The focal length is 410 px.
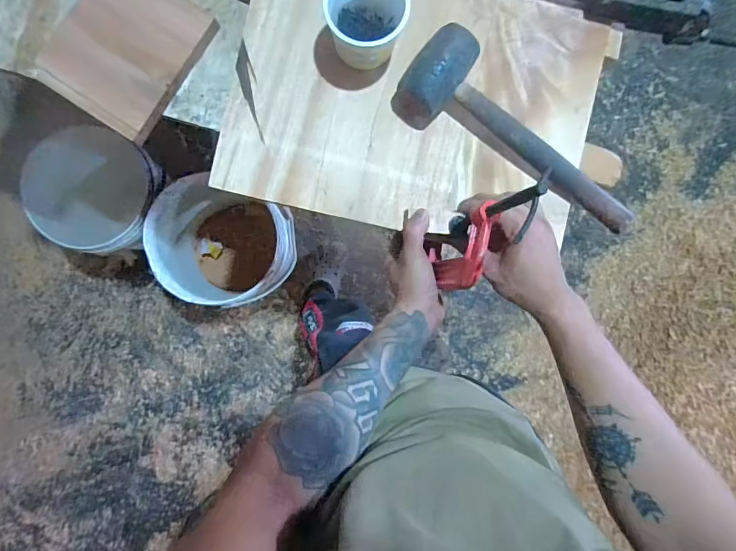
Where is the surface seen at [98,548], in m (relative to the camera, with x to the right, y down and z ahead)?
(-0.842, 0.851, 1.289)

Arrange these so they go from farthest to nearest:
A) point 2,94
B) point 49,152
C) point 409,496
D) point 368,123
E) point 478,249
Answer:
point 2,94, point 49,152, point 368,123, point 478,249, point 409,496

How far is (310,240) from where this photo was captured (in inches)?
52.47

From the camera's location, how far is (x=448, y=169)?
53.1 centimetres

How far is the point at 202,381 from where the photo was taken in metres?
1.342

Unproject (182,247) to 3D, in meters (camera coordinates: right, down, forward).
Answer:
(-0.516, -0.079, 1.127)

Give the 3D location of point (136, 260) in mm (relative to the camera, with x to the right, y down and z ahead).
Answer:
(-703, -49, 1229)

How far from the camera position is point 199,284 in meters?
1.182

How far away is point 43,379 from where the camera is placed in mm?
1304

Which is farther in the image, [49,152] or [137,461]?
[137,461]

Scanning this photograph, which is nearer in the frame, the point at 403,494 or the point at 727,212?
the point at 403,494

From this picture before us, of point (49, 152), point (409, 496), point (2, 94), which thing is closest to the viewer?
point (409, 496)

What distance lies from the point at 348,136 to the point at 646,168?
1.321 metres

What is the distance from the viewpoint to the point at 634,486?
380 mm

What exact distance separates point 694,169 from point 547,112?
1.256 meters

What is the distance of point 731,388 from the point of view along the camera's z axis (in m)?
1.259

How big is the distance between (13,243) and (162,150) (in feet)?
2.302

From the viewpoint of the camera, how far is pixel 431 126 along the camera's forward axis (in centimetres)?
52.9

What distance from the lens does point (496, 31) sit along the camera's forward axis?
534 millimetres

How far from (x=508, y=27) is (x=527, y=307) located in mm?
365

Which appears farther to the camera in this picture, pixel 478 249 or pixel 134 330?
pixel 134 330

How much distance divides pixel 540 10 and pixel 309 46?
0.306m

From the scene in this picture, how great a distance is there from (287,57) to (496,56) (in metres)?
0.271
